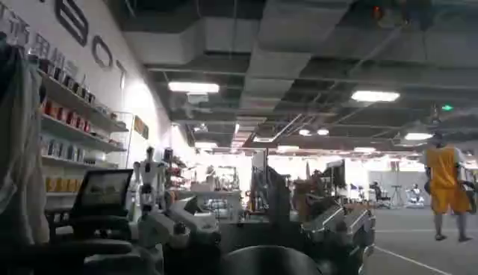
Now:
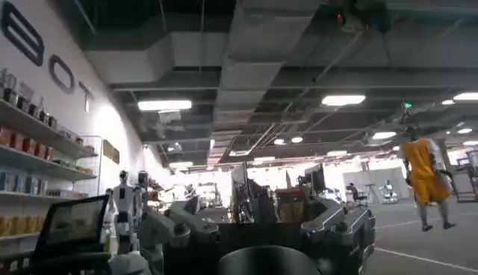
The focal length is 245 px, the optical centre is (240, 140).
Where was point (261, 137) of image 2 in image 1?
[286, 126]
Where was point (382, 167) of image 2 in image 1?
[414, 169]
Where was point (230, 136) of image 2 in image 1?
[255, 122]
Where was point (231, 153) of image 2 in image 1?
[255, 139]
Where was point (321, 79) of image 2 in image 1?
[353, 73]
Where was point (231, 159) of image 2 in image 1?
[254, 144]
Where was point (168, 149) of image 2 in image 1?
[194, 129]
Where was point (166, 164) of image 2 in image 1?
[192, 142]
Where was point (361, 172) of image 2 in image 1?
[389, 172]
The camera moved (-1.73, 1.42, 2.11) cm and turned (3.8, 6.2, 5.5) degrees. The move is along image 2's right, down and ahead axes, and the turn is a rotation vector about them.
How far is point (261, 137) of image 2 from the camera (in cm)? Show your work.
Same point in image 1: (286, 126)
Lens distortion: small
Corrected for the turn = (286, 126) rotated by (-3.8, -6.2, -5.5) degrees = (258, 139)
Disparity in x = 258 − 261 = -3 px, too small to triangulate
Estimated depth ≈ 157.2 cm
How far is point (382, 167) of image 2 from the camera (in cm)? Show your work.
Same point in image 1: (414, 169)
Lens distortion: small
Corrected for the turn = (414, 169) rotated by (-3.8, -6.2, -5.5) degrees = (381, 168)
Disparity in x = 381 − 382 = -1 px, too small to triangulate
Estimated depth ≈ 163.6 cm
